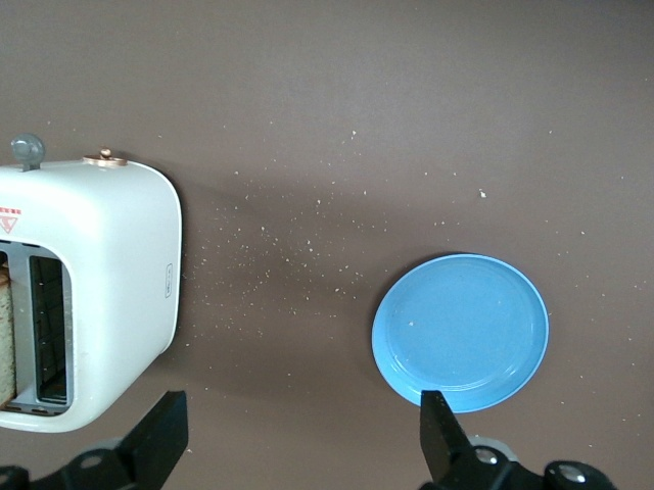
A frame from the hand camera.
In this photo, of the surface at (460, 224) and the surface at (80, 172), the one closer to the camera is the surface at (80, 172).
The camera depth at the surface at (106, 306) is 311 millimetres.
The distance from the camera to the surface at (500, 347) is 466 millimetres.
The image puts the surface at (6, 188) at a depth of 281 millimetres.
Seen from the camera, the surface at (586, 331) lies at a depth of 466 millimetres.
